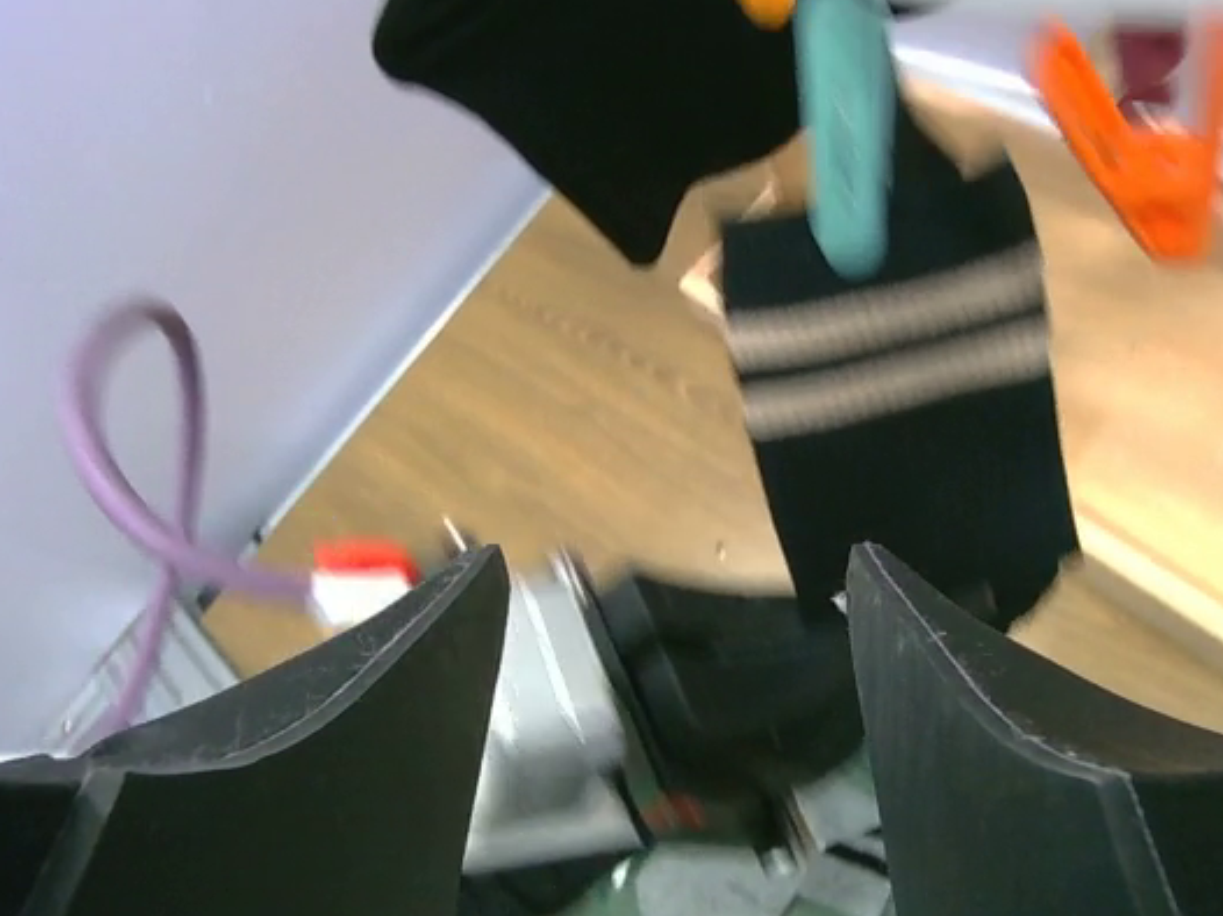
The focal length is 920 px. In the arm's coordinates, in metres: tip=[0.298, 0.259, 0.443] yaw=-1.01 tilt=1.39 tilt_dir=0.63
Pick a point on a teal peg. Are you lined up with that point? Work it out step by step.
Teal peg: pixel (842, 140)
Going straight down, the gripper lands at: (844, 728)
Gap right in the picture ~ 0.033 m
Gap up in the picture ~ 0.095 m
Picture right, in the arm's axes = (cos(yaw), sin(yaw)) = (cos(-1.01), sin(-1.01)) = (0.532, -0.847)
Picture up, in the arm's axes = (-sin(yaw), cos(yaw)) = (0.847, 0.532)
Move = gap right * picture right + gap up * picture up = 0.033 * (0.532, -0.847) + 0.095 * (0.847, 0.532) = (0.098, 0.023) m
Target = tip + move = (0.298, 0.259) + (0.098, 0.023) = (0.396, 0.282) m
Distance to move = sqrt(0.098**2 + 0.023**2) = 0.101 m
Lined up (within 0.02 m)? 0.101 >= 0.02, so no
